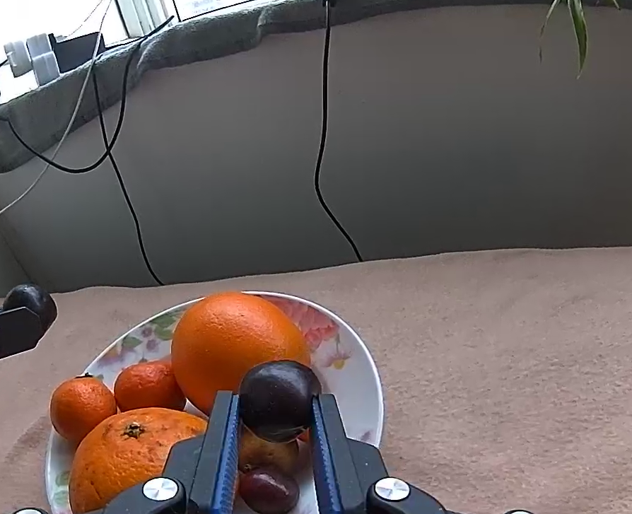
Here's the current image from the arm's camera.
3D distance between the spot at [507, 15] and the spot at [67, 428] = 45.4 cm
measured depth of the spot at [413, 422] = 20.5 cm
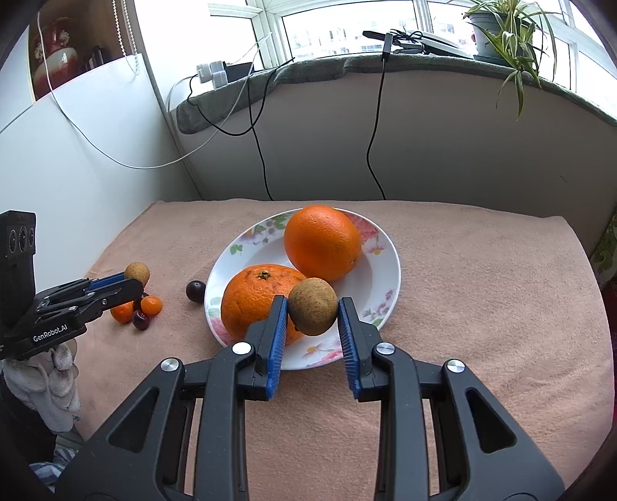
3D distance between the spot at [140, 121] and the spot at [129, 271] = 47.4 cm
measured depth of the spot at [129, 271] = 16.5 cm
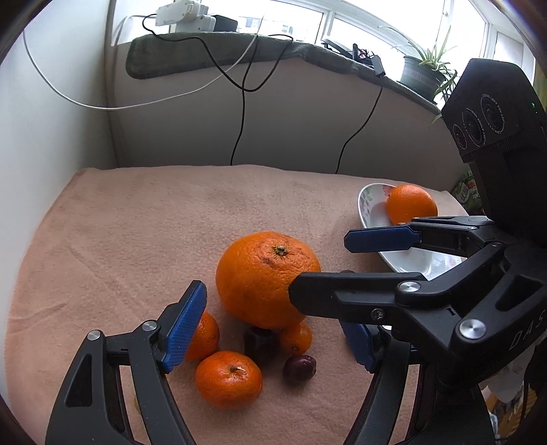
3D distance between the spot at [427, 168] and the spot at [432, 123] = 17.4 cm
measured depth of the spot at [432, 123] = 41.0 cm
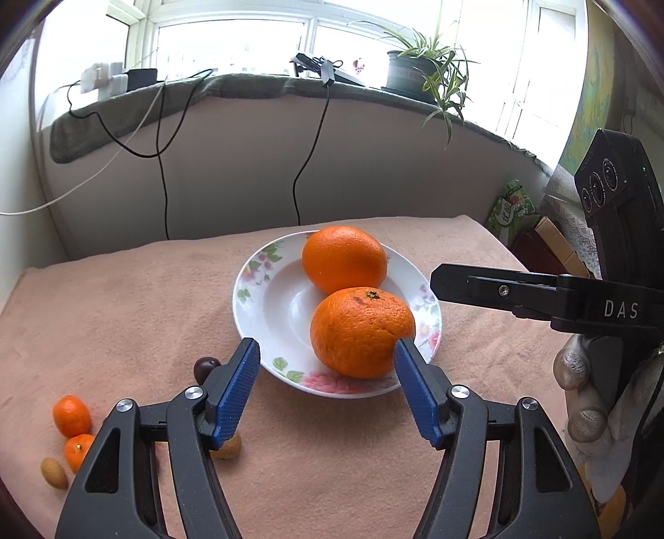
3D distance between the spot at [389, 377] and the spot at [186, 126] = 40.9 cm
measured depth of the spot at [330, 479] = 12.7 cm
